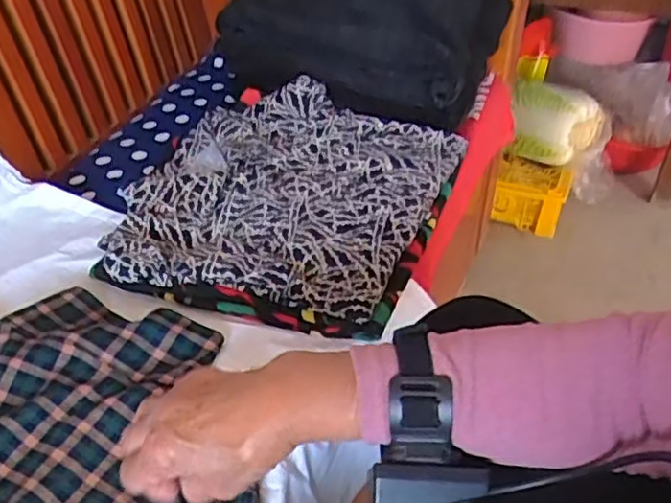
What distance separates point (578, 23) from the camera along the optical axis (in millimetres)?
1759

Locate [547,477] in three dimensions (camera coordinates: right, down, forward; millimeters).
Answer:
(125, 134, 389)

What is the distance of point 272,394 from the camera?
0.398 meters

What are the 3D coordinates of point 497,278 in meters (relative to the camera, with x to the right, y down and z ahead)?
(0.328, 0.057, 1.369)

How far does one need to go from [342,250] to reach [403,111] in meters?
0.269

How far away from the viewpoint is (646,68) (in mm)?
1517

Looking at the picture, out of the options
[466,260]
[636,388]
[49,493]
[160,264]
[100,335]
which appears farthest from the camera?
[466,260]

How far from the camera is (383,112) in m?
0.851

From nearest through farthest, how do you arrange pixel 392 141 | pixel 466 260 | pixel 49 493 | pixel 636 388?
pixel 636 388, pixel 49 493, pixel 392 141, pixel 466 260

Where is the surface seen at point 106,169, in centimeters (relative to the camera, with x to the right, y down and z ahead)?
(-29.4, -10.5, 86.1)

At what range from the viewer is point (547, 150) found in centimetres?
135.3

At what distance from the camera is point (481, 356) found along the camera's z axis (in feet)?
1.261

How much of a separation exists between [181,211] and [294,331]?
0.210m

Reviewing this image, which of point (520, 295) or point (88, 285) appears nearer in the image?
point (88, 285)

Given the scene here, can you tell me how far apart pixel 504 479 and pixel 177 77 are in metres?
0.873

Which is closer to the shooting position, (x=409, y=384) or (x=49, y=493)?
(x=409, y=384)

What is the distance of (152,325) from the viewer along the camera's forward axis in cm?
60.1

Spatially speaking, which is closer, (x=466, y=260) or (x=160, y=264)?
(x=160, y=264)

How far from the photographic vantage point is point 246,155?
808 millimetres

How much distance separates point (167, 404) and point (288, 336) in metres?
0.214

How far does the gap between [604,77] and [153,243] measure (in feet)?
3.736

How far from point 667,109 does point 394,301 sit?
105.0cm

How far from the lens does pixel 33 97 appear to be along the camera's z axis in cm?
83.6
